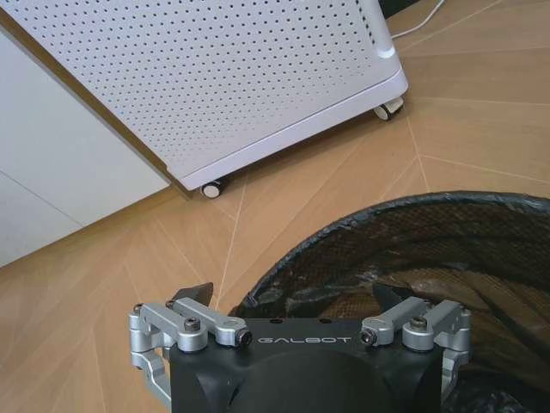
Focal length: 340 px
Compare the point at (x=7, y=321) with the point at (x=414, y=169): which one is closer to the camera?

the point at (x=414, y=169)

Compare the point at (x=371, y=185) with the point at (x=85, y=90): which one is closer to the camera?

the point at (x=371, y=185)

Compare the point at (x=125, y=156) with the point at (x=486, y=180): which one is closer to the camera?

the point at (x=486, y=180)

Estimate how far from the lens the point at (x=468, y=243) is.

around 7.9 inches

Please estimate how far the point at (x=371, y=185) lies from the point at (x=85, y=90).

around 24.2 inches

